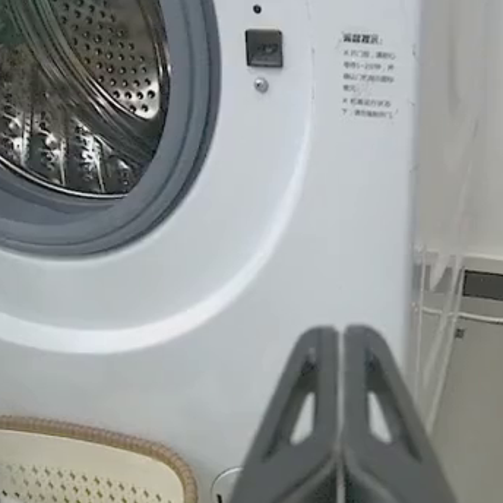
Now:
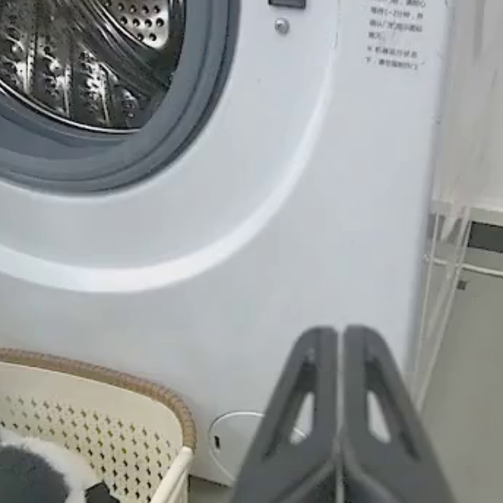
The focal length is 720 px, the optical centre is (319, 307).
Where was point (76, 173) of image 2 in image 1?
[70, 237]
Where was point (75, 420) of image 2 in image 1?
[76, 485]
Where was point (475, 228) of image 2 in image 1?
[468, 277]
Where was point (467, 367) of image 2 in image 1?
[469, 415]
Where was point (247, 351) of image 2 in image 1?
[245, 405]
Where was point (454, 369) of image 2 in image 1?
[456, 417]
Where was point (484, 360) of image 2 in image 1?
[486, 406]
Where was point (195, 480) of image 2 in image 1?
out of view
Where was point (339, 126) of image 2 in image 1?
[321, 176]
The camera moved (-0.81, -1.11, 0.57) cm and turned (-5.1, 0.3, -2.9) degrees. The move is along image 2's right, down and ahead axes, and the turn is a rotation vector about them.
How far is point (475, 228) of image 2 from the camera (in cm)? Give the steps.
In image 1: (468, 277)
Lens distortion: small
Corrected for the turn = (468, 277) rotated by (5.1, -0.3, 2.9) degrees = (468, 220)
Disparity in y = 220 − 228 = -8 px, too small to triangulate
Estimated depth ≈ 103.3 cm
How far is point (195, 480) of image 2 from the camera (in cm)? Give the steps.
In image 1: out of view, so can't triangulate
Estimated depth ≈ 71.2 cm
